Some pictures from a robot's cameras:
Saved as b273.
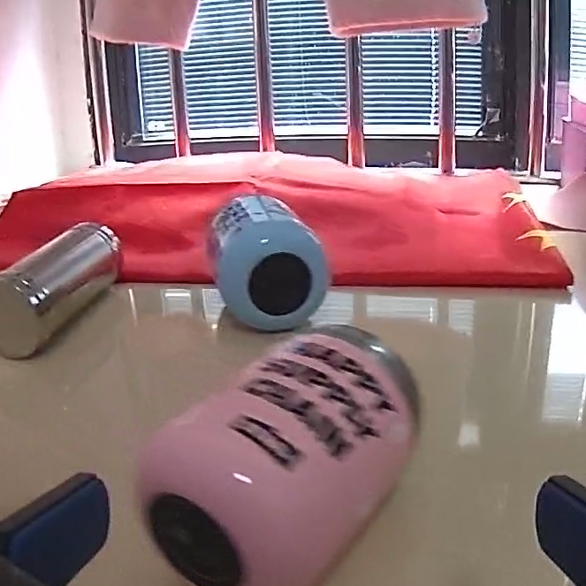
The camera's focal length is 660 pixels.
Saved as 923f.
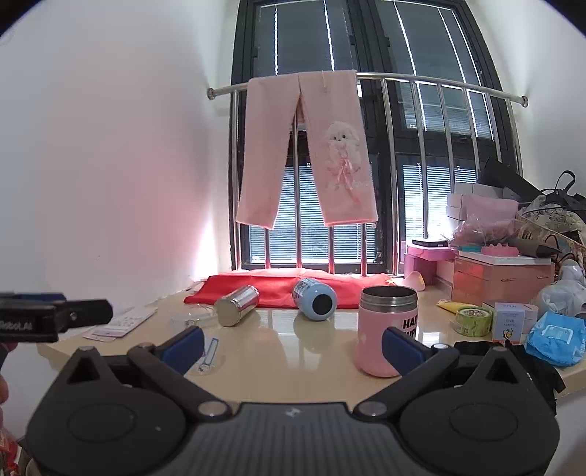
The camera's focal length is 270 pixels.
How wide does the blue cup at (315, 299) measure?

Roughly 8.2 cm.

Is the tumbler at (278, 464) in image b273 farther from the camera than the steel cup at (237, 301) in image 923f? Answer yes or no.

No.

